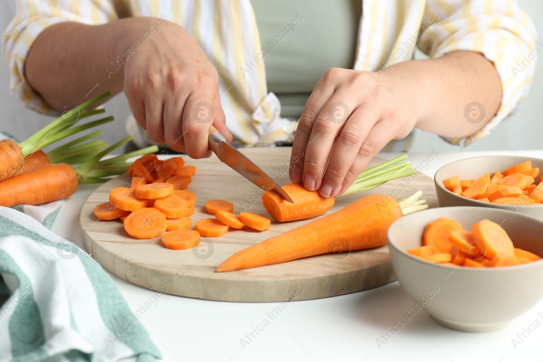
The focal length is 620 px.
In the real scene, the knife at (243, 164) and the round wooden cutting board at (218, 250) are separated by 0.098m, point to point.
In the real scene, the whole carrot at (325, 234) and the carrot slice at (145, 223) are separated by 0.156m, point to point.
In the real scene, point (488, 308) and point (323, 197) are separated by 0.201m, point to point.
In the real scene, point (55, 297) and point (401, 39) are separated by 0.539m, point to point.
Judging by eye, the whole carrot at (325, 234) is 0.504m from the camera.
From the lens, the knife is about 0.572m away.
